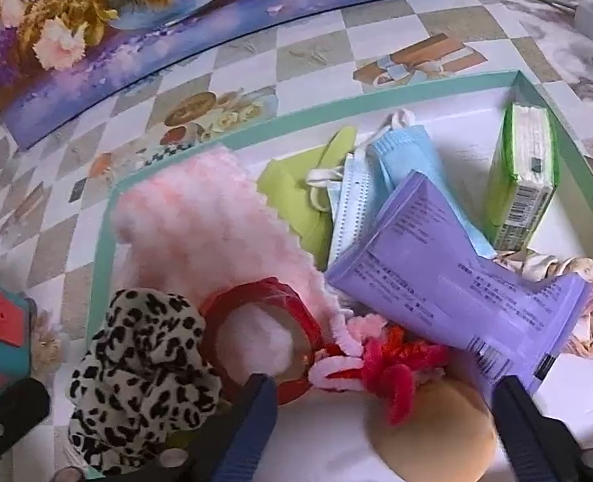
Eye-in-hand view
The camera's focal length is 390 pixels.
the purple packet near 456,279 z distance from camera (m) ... 0.127
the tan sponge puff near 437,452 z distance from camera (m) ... 0.131
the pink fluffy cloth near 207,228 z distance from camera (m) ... 0.176
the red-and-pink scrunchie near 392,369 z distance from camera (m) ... 0.134
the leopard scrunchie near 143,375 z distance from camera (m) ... 0.129
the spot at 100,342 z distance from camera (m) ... 0.138
